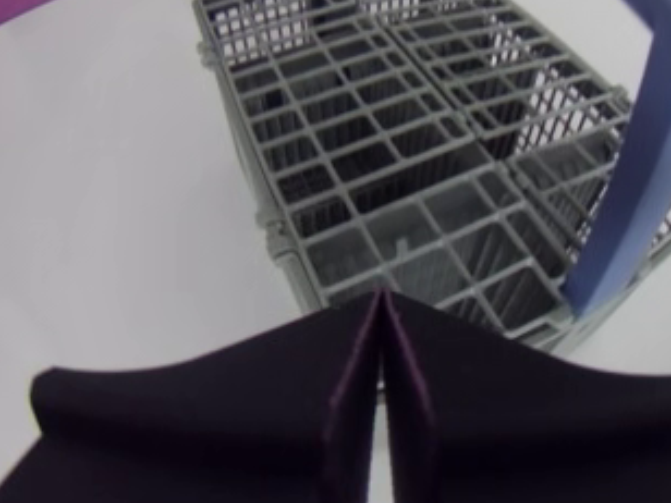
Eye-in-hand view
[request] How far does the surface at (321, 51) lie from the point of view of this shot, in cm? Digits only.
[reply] 18.9
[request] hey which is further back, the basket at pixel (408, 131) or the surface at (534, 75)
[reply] surface at (534, 75)
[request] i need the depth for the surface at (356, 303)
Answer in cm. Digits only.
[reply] 9.7
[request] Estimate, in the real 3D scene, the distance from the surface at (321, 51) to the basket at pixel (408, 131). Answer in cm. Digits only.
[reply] 5.8
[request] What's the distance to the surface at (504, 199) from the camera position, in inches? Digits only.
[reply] 5.7
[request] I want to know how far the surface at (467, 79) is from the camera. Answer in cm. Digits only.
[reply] 18.1
